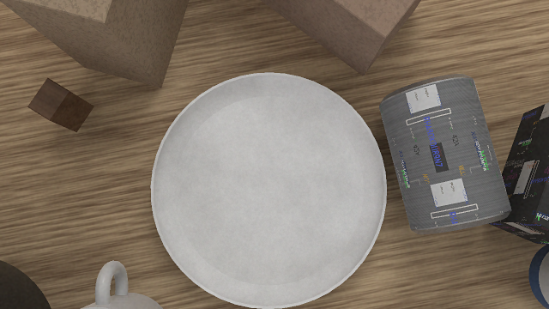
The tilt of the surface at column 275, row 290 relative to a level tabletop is 32 degrees.
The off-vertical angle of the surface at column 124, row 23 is 0 degrees.
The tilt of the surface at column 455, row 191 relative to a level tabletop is 16 degrees.
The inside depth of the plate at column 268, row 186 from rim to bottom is 0.017 meters.
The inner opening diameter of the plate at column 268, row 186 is 0.187 meters.
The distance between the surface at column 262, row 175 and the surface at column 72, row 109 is 0.165 meters.
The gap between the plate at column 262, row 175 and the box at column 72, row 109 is 0.075 meters.
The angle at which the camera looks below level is 82 degrees.
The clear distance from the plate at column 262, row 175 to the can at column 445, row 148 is 0.007 meters.
